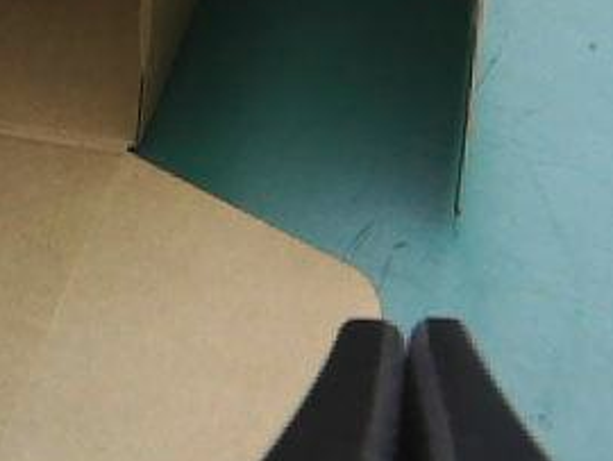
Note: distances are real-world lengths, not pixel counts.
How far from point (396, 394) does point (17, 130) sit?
31.0cm

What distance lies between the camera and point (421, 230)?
36.3cm

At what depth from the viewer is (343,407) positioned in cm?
9.9

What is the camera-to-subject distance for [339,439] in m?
0.094

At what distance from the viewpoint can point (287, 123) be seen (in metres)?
0.387

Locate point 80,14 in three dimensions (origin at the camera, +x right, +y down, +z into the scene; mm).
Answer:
(-82, -79, 412)

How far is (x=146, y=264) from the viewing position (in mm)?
362

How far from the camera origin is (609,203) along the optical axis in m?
0.364

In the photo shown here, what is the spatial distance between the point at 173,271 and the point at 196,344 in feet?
0.085

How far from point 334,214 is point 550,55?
0.330 ft

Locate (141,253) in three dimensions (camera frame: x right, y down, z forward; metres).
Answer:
(-0.052, 0.007, 0.365)

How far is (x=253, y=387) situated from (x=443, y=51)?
0.140 metres

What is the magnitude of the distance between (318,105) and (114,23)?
83 mm

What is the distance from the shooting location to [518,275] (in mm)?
354

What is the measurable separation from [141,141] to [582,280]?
0.154 meters

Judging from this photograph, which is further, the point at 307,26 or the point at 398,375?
the point at 307,26

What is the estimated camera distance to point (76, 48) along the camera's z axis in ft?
1.327

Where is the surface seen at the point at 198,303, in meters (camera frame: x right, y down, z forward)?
(-0.033, 0.022, 0.355)

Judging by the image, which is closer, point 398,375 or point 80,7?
point 398,375

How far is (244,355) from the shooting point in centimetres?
34.6
